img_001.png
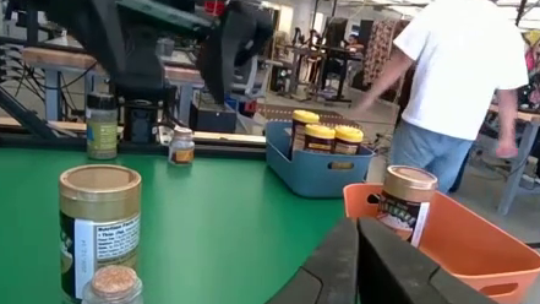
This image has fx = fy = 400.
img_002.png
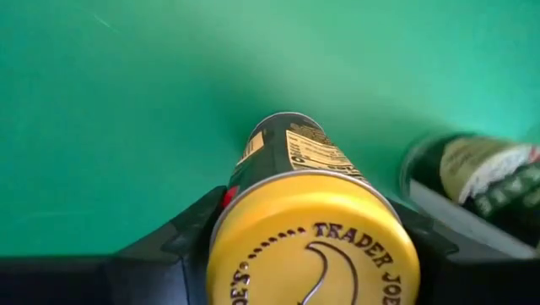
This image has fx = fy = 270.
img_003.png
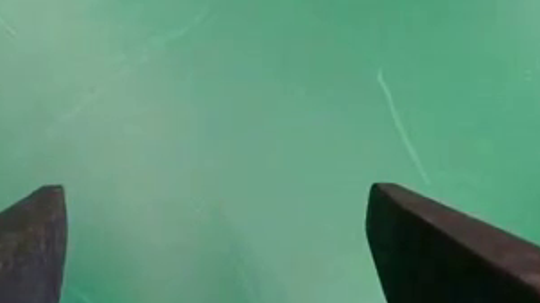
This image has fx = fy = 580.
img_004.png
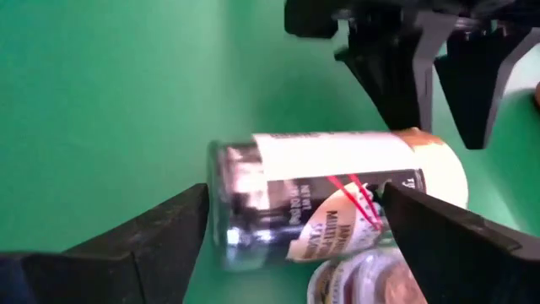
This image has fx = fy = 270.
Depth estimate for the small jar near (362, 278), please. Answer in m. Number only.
0.112
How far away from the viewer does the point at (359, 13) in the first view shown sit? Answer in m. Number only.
5.026
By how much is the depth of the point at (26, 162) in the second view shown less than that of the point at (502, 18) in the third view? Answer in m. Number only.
0.053
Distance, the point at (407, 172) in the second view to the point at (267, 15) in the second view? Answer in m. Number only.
0.128
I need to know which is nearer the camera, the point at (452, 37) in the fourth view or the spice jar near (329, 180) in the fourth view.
spice jar near (329, 180) in the fourth view
